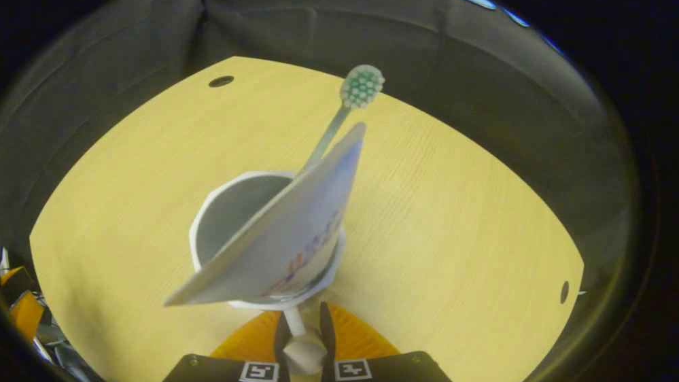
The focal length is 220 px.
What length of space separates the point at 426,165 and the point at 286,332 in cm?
28.3

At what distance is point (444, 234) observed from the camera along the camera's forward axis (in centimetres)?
24.0

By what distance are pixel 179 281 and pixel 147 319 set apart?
78mm

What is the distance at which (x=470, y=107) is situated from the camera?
13.68 inches

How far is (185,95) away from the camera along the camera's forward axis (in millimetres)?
343

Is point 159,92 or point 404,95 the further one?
point 159,92

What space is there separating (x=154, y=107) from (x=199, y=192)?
1.086ft

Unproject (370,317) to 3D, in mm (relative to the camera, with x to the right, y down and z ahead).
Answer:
(35, 136, 178)

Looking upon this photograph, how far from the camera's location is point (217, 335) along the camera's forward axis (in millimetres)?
143

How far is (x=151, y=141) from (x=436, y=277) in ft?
1.588

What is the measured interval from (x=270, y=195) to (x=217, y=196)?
33mm

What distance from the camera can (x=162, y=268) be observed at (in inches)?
6.61

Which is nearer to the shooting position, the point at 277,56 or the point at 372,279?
the point at 372,279

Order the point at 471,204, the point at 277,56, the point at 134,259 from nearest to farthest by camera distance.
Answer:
1. the point at 134,259
2. the point at 471,204
3. the point at 277,56

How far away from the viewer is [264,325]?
0.094 m

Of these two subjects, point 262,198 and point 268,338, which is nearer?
point 268,338

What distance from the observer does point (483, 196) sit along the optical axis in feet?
0.928

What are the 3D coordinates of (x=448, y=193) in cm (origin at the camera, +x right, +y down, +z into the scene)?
(15.1, 0.0, 27.4)

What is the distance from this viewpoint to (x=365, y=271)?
0.203m

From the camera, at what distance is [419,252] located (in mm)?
222

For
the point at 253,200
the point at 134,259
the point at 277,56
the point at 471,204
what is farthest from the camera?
the point at 277,56

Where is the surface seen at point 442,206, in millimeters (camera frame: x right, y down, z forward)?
(134, 19, 260)

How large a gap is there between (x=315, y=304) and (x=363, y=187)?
155 millimetres
